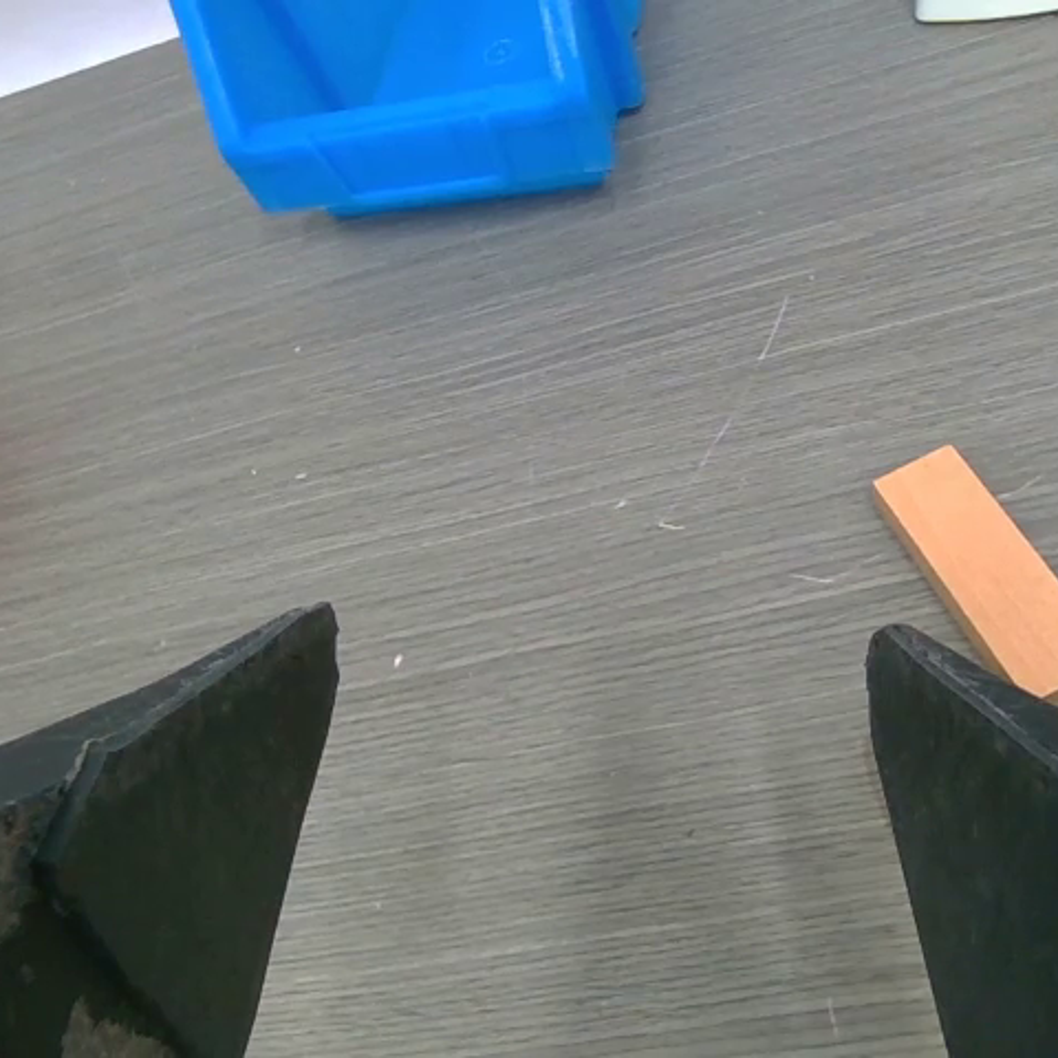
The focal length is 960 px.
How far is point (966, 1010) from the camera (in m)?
0.108
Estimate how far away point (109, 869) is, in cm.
8.4
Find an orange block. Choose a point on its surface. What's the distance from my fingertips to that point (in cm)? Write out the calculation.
Where the fingertips would meet: pixel (596, 640), depth ~ 14.9 cm
Orange block: pixel (992, 569), depth ~ 25.1 cm
Ahead = object depth - fingertip depth = 25.1 - 14.9 = 10.2 cm
Right of the fingertips ~ 10.2 cm
Down from the fingertips ~ -0.7 cm
Total distance = sqrt(ahead**2 + right**2 + down**2) = sqrt(10.2**2 + 10.2**2 + (-0.7)**2) = 14.4 cm
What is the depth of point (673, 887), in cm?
24.7
